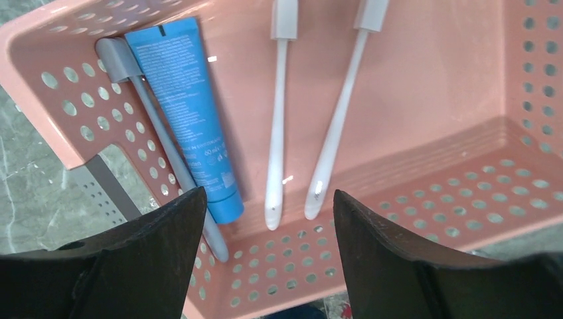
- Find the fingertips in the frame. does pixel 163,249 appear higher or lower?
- lower
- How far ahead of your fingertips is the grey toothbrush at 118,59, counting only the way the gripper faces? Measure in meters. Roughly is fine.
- 0.08 m
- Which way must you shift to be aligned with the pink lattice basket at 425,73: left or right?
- right
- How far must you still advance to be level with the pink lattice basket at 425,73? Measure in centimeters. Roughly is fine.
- 11 cm
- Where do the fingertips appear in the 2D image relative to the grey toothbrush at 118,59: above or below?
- below
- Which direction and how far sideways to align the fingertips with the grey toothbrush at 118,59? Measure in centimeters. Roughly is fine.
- 9 cm to the left
